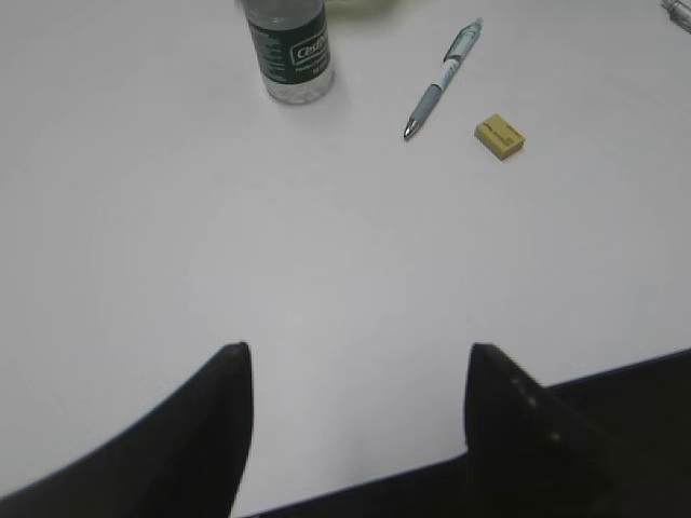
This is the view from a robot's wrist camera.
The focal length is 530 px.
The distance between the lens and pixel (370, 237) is 15 inches.
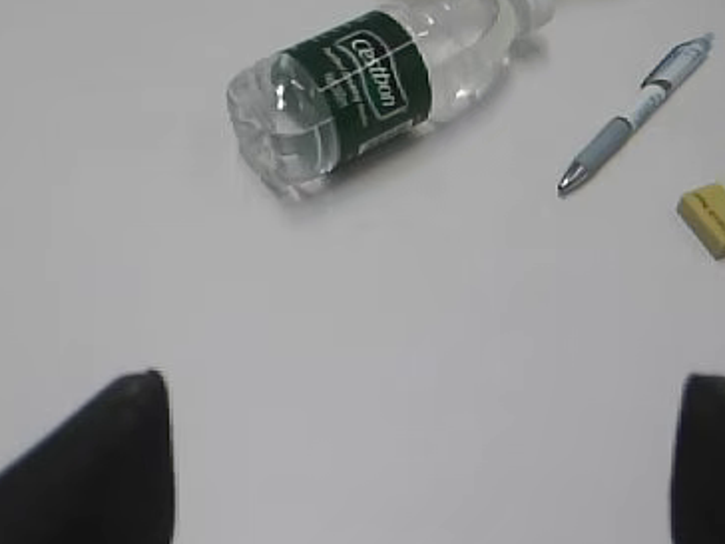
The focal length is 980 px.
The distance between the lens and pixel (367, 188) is 18 inches.
